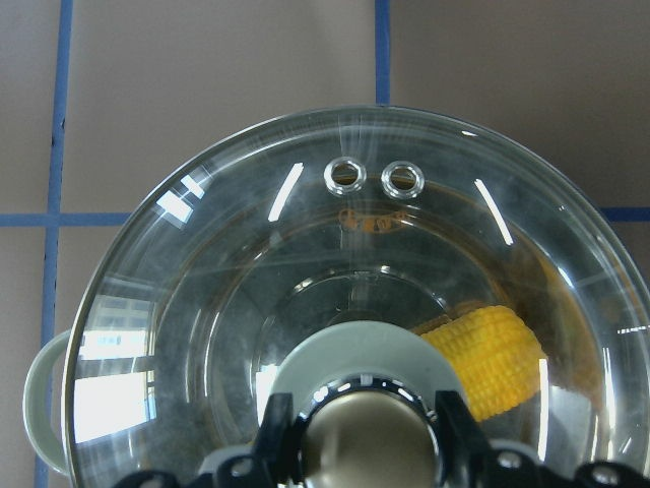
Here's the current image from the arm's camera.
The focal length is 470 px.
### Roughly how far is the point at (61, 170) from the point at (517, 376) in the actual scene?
About 13 inches

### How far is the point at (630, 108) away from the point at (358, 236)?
About 9 inches

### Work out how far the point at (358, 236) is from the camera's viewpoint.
About 10 inches

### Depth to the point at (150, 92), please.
About 14 inches

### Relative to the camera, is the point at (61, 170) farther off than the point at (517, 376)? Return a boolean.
True

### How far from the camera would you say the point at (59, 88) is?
About 14 inches

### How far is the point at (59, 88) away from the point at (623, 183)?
About 16 inches

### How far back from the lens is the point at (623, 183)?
About 13 inches

